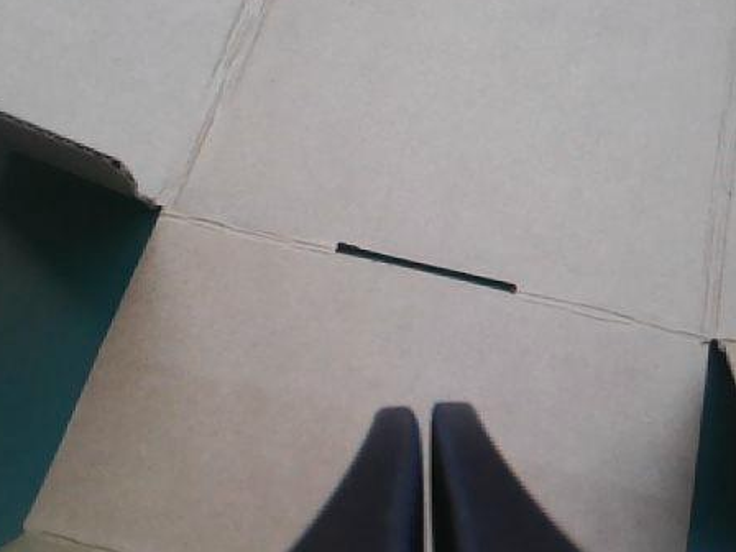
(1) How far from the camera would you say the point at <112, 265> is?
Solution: 10.3 in
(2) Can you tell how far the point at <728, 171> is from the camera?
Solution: 10.4 in
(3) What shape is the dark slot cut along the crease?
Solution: It is a long, thin, straight slit.
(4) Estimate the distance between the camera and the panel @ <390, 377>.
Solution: 9.7 in
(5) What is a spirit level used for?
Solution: A spirit level is used to check whether a surface is perfectly horizontal or vertical.
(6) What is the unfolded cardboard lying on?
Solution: The cardboard is lying on a dark green surface.
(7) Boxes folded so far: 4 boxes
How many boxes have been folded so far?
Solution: 4 boxes
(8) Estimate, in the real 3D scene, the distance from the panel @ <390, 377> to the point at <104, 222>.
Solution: 4.1 in
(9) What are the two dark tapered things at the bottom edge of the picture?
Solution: The gripper's fingers
